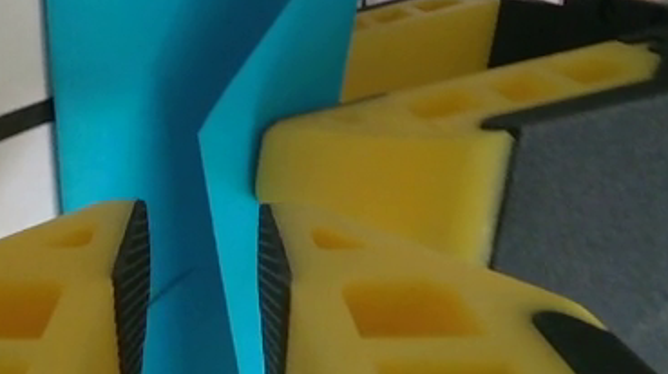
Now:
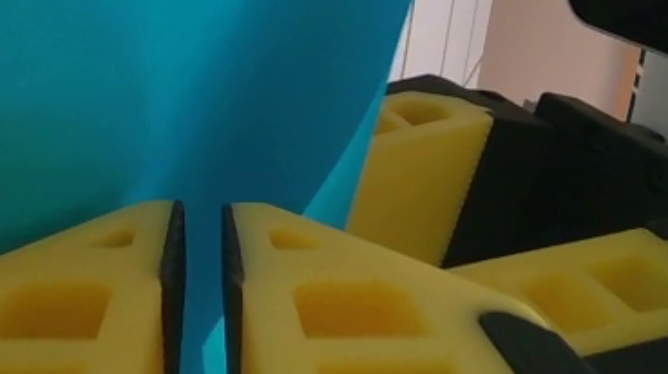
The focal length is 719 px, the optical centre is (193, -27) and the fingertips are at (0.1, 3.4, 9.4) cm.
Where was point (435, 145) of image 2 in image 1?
[447, 26]
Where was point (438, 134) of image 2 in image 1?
[448, 15]
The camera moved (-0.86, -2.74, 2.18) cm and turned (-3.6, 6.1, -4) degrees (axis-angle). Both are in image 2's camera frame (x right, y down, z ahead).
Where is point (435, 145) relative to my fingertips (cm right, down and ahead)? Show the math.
Match in image 1: (447, 26)
Lens distortion: small
Without the rotation = (447, 26) rotated by (3.6, -6.1, 4) degrees = (361, -6)
Parallax in y = -6 - 145 = -151 px
Pixels from centre = -6 - (-27) = 21 px
Depth = (focal length × move down - pixels from centre × move ahead) / parallax = (719 × (-2.74) - 21 × 2.18) / (-151) = (-1970.06 - 45.78) / (-151) = -2015.84 / (-151) = 13.3 cm
Right of the camera = (x - centre x) × depth / focal length = (435 - 193) × 13.3 / 719 = 4.5 cm
Down from the camera = (y - centre y) × depth / focal length = (145 - (-27)) × 13.3 / 719 = 3.2 cm
From the fingertips = (right, down, depth) - fingertips = (4.5, 3.2, 13.3) - (0.1, 3.4, 9.4) = (4.4, -0.2, 3.9) cm
Would the fingertips close on that exact spot? no
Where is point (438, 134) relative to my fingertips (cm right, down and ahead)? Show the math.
Match in image 1: (448, 15)
Lens distortion: small
Without the rotation = (448, 15) rotated by (3.6, -6.1, 4) degrees = (362, -16)
Parallax in y = -16 - 134 = -150 px
Pixels from centre = -16 - (-27) = 11 px
Depth = (focal length × move down - pixels from centre × move ahead) / parallax = (719 × (-2.74) - 11 × 2.18) / (-150) = (-1970.06 - 23.98) / (-150) = -1994.04 / (-150) = 13.3 cm
Right of the camera = (x - centre x) × depth / focal length = (438 - 193) × 13.3 / 719 = 4.5 cm
Down from the camera = (y - centre y) × depth / focal length = (134 - (-27)) × 13.3 / 719 = 3.0 cm
From the fingertips = (right, down, depth) - fingertips = (4.5, 3.0, 13.3) - (0.1, 3.4, 9.4) = (4.4, -0.4, 3.9) cm
Would the fingertips close on that exact spot? no
